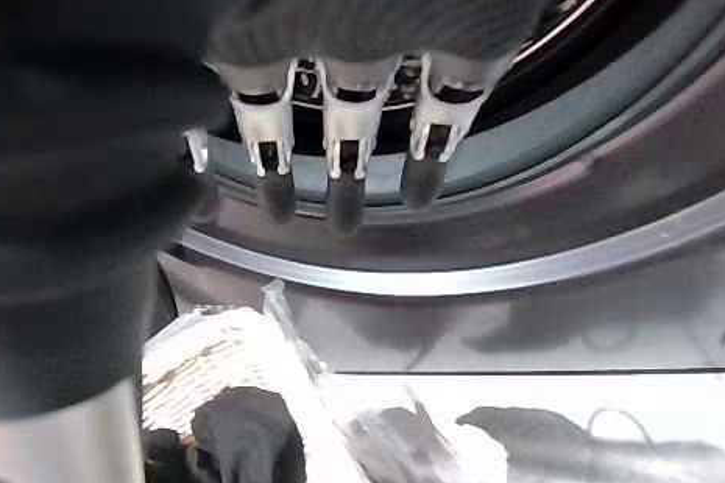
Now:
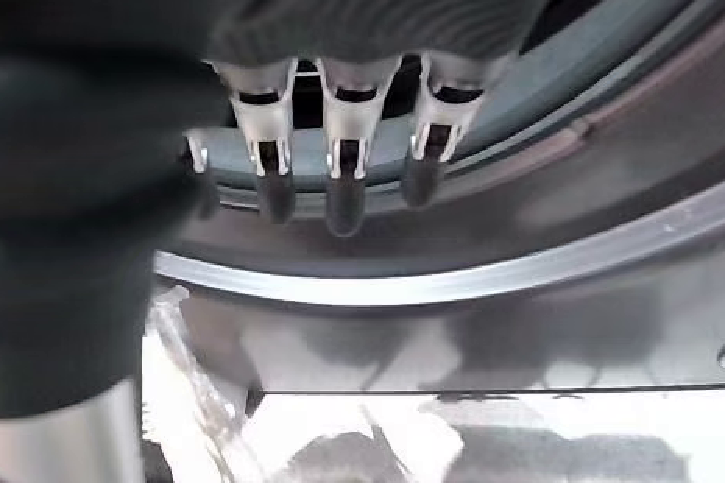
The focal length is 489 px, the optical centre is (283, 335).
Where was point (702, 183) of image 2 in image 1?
[688, 201]
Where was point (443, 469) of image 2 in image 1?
[481, 443]
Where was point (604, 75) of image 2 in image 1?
[603, 123]
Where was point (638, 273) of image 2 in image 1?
[641, 271]
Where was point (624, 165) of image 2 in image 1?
[624, 187]
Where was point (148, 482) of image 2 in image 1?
[256, 421]
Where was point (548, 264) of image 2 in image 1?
[566, 263]
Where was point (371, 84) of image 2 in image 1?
on the gripper
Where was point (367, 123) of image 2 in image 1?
on the gripper
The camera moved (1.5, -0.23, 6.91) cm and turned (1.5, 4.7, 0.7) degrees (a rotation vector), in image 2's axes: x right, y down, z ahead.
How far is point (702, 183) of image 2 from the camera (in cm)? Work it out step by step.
In image 1: (688, 201)
Lens distortion: small
Without the rotation = (688, 201) rotated by (-1.5, -4.7, -0.7) degrees = (621, 218)
Disparity in x = 621 − 702 = -81 px
Pixels from centre = 621 − 283 = 338 px
Depth = (focal length × move right − pixels from centre × move ahead) ÷ disparity = (489 × 1.5 − 338 × 6.91) ÷ (-81) = (733.5 − 2335.58) ÷ (-81) = -1602.08 ÷ (-81) = 19.8 cm
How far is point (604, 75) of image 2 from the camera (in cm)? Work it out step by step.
In image 1: (603, 123)
Lens distortion: small
Without the rotation = (603, 123) rotated by (-1.5, -4.7, -0.7) degrees = (543, 144)
Disparity in y = 144 − 75 = 69 px
Pixels from centre = 144 − 335 = -191 px
Depth = (focal length × move down − pixels from centre × move ahead) ÷ disparity = (489 × (-0.23) − (-191) × 6.91) ÷ 69 = (-112.47 − (-1319.81)) ÷ 69 = 1207.34 ÷ 69 = 17.5 cm
